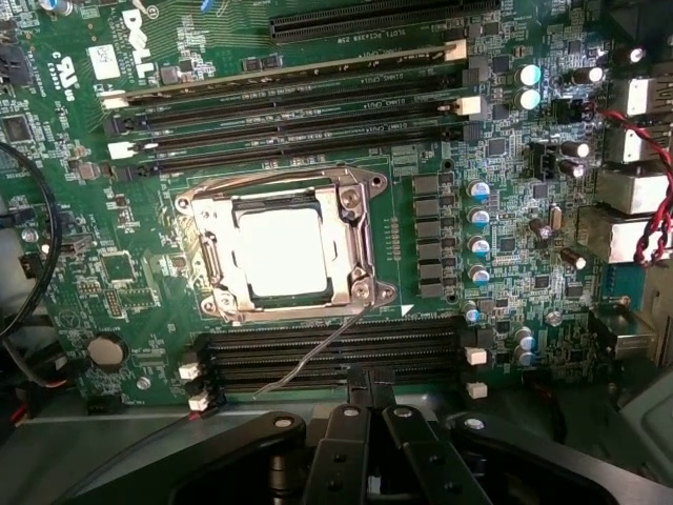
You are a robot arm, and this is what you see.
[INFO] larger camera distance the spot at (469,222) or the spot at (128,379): the spot at (128,379)
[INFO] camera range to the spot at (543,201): 0.19 metres
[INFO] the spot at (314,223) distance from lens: 0.19 metres
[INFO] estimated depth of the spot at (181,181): 0.20 metres
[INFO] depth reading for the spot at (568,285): 0.20 metres
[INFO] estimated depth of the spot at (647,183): 0.16 metres
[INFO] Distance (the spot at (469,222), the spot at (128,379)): 0.21 metres
